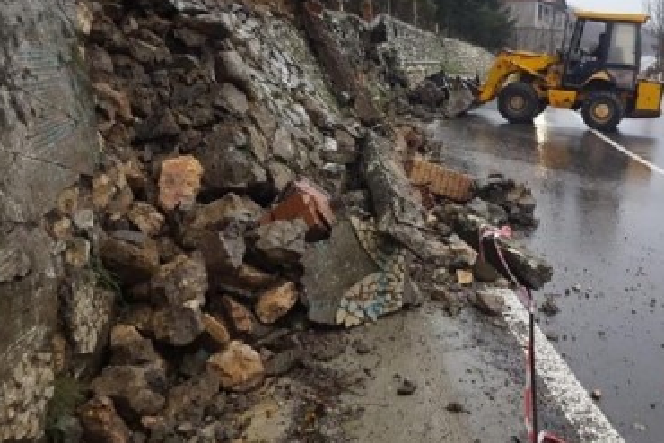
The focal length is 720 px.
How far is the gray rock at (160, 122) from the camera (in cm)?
510.5
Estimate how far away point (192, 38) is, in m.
6.000
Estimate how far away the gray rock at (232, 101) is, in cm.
578.3
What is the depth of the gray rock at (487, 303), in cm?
532.4
